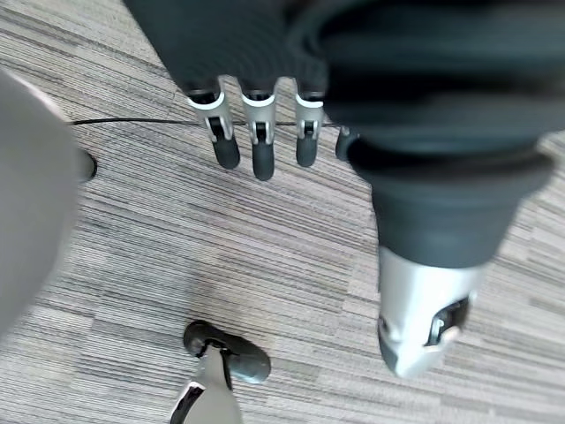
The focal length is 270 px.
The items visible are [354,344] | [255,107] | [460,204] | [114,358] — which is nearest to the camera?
[460,204]

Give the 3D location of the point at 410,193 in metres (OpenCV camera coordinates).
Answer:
(0.029, -0.006, 0.064)

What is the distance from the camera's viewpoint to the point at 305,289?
24.30 inches

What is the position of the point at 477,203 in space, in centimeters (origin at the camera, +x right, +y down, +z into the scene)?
(4.3, -0.4, 6.0)

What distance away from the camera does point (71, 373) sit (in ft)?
1.651

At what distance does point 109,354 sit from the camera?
0.519m

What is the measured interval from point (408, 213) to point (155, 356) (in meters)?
0.621

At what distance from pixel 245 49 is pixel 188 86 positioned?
2.8cm

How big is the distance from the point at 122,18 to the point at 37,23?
0.504ft

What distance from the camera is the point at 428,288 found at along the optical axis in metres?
0.096

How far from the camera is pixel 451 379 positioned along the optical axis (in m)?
0.712

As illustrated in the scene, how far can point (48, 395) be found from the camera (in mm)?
492

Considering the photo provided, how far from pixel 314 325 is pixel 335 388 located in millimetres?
161

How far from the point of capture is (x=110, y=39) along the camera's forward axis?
530 mm

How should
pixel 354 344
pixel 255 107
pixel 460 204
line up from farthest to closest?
1. pixel 354 344
2. pixel 255 107
3. pixel 460 204

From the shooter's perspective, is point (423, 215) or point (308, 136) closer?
point (423, 215)

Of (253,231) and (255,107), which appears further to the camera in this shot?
(253,231)

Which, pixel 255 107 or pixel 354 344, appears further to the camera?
pixel 354 344

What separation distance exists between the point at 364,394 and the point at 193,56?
2.544ft

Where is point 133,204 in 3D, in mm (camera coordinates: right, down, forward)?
(-311, -30, 534)

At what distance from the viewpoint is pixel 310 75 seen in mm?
67

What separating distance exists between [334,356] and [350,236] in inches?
11.33

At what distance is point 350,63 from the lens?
53mm
